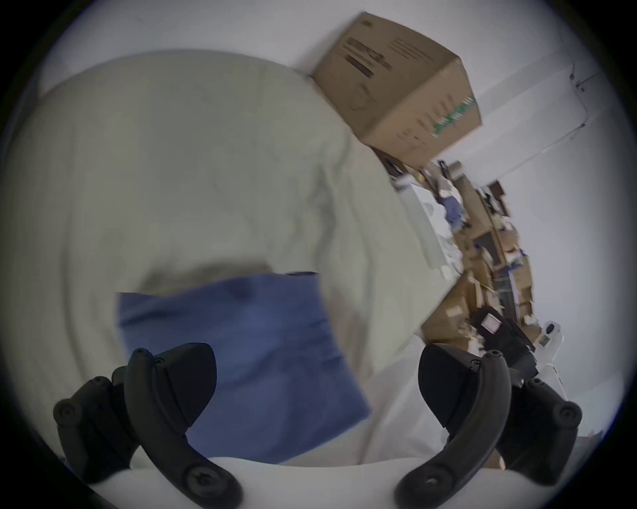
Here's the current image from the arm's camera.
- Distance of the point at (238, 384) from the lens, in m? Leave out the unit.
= 0.166
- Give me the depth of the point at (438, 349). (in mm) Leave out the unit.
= 67
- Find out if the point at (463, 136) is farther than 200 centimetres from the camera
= no
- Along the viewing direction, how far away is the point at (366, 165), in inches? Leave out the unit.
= 20.8
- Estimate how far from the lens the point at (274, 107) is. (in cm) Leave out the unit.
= 39.4
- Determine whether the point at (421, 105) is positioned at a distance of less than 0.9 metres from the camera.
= yes
